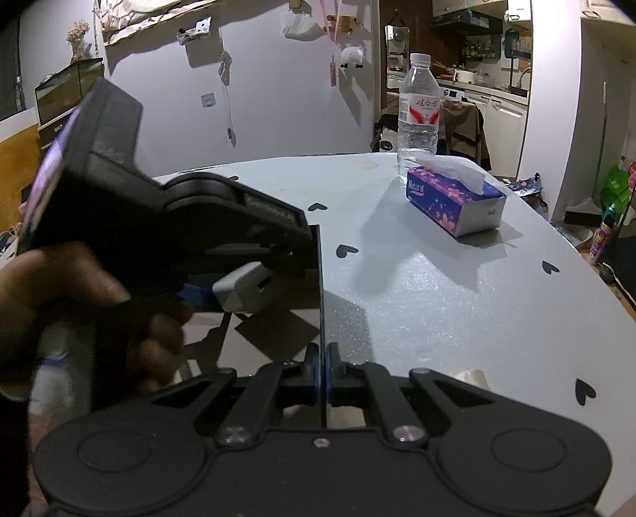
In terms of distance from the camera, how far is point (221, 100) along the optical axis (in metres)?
0.978

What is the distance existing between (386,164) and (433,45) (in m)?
3.010

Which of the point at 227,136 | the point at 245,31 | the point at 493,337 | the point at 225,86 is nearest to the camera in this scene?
the point at 493,337

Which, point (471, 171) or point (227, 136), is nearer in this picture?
point (471, 171)

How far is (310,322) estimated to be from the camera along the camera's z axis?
0.244 meters

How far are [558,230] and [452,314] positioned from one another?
1.539m

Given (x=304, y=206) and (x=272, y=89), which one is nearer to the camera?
(x=304, y=206)

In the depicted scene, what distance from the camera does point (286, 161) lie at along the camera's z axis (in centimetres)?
58.6

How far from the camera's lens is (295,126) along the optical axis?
107.0 centimetres

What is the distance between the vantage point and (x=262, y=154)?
1.130 m

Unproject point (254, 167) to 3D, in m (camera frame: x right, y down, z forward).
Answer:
(-0.143, -0.221, 0.567)

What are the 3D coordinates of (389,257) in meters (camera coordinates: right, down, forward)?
(0.070, -0.020, 0.313)

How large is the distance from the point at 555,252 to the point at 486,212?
121 mm

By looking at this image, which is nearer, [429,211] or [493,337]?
[493,337]

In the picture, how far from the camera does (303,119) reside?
41.60 inches

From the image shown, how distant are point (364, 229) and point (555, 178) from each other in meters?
1.544

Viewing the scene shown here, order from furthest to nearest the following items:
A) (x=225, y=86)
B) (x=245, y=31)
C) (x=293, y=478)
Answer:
(x=225, y=86)
(x=245, y=31)
(x=293, y=478)

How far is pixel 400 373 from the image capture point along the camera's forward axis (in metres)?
0.203

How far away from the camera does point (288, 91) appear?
3.207ft

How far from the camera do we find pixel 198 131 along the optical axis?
1.047 m

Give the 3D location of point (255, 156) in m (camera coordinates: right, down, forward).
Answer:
(-0.283, -0.492, 1.132)

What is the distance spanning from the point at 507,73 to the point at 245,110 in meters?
2.398

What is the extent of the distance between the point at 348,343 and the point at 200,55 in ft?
3.954
